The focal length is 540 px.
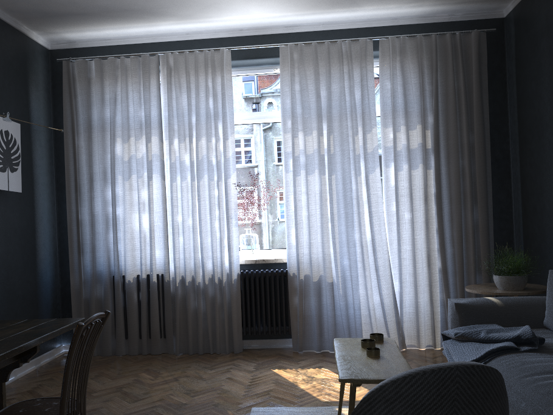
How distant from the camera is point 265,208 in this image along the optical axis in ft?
17.3

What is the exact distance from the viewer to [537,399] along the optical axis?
2330 millimetres

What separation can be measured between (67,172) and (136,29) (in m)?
1.47

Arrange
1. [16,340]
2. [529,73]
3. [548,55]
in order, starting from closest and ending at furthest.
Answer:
[16,340] → [548,55] → [529,73]

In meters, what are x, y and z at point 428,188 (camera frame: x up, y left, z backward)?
(0.17, -1.33, -4.76)

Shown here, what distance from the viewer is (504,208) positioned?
493cm

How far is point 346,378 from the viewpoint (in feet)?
7.14

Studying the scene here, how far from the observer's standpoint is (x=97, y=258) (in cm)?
502

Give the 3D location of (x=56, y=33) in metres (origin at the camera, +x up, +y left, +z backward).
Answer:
(1.60, 2.02, -4.97)

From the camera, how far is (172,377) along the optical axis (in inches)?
165

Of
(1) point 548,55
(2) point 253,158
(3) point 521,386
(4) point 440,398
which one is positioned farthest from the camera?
(2) point 253,158

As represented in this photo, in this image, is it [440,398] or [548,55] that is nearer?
[440,398]

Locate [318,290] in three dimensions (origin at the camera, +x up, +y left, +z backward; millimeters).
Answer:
(-740, -372, -4812)

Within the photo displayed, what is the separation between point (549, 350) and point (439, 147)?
2.24 metres

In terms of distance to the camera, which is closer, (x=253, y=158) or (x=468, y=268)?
(x=468, y=268)

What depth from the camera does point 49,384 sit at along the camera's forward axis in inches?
163

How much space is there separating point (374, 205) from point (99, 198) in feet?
8.33

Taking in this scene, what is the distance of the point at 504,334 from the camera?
312cm

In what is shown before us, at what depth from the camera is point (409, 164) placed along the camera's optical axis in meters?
4.79

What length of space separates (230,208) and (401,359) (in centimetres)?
273

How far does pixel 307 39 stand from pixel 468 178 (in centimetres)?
194

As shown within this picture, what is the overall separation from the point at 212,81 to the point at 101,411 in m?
2.92

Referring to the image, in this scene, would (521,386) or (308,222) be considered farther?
(308,222)
